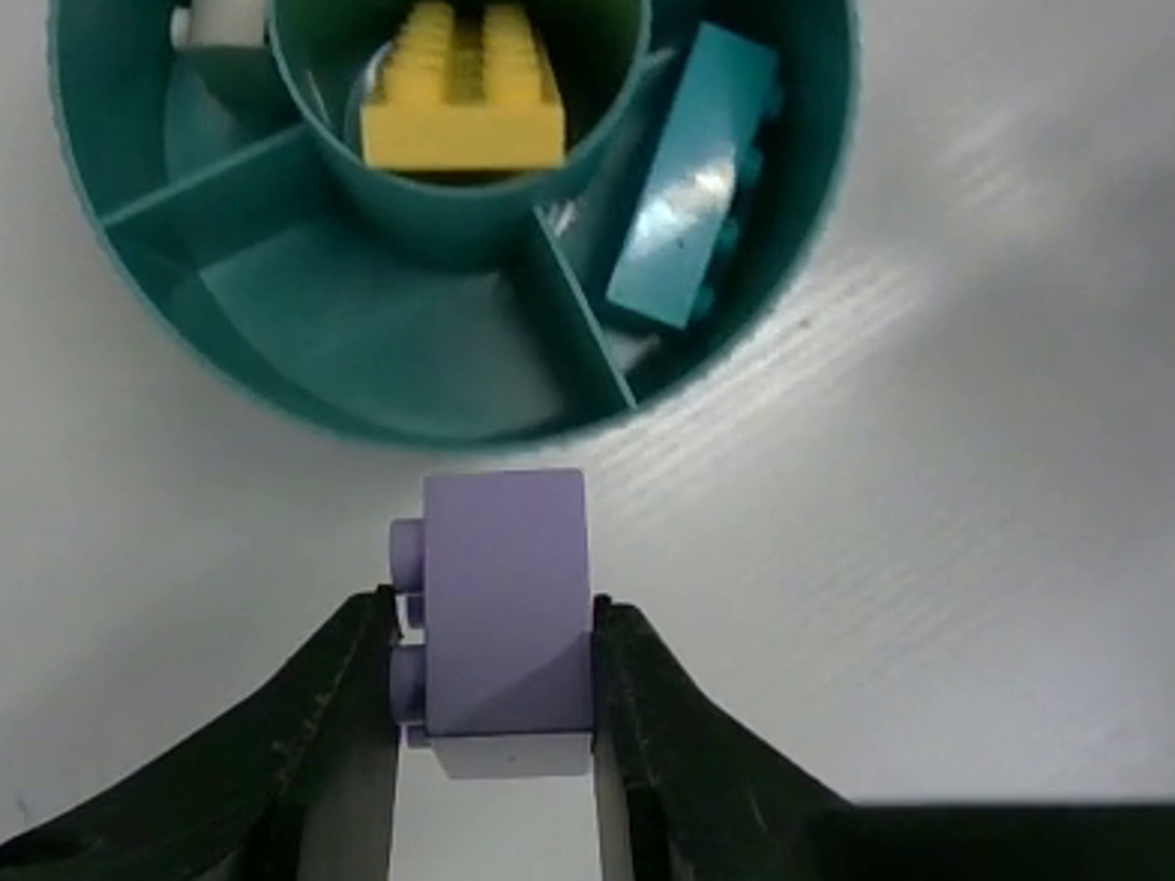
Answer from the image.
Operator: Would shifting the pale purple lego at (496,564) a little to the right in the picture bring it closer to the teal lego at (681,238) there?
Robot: yes
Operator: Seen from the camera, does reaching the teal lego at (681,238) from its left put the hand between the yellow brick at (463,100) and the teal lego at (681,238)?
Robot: yes
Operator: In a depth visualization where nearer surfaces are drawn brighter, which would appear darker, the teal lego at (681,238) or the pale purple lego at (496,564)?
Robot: the teal lego
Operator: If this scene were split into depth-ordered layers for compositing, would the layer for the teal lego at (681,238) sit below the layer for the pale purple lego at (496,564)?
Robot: yes
